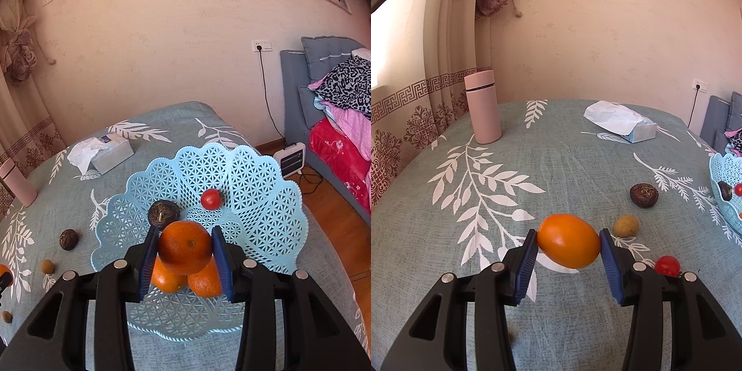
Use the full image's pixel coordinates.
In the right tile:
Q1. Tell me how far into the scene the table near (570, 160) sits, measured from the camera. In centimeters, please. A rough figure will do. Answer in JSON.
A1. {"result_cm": 30}

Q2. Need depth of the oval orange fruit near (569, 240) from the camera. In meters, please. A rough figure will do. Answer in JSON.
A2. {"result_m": 0.10}

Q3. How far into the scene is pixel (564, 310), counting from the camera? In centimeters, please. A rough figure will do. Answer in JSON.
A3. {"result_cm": 13}

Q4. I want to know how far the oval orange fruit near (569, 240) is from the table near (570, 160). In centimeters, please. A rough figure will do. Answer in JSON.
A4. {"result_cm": 22}

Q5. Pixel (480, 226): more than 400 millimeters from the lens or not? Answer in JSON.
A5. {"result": false}

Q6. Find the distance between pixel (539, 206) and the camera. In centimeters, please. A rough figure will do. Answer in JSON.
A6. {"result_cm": 22}

